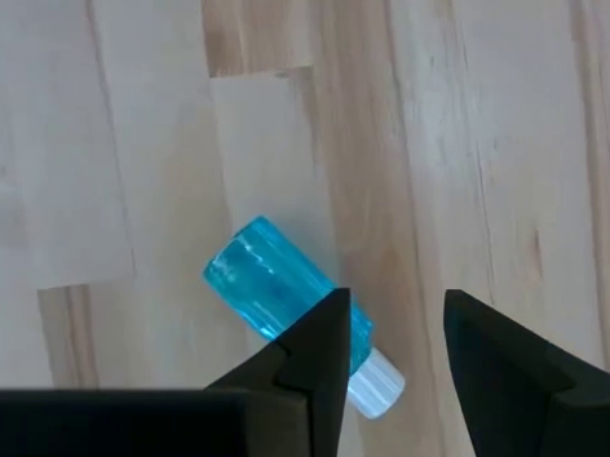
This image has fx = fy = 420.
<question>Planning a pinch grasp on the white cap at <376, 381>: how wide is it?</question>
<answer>2.1 cm</answer>
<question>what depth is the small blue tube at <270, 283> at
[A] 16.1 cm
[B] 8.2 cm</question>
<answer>A</answer>
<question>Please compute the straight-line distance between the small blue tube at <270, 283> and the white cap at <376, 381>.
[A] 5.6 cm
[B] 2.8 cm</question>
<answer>A</answer>
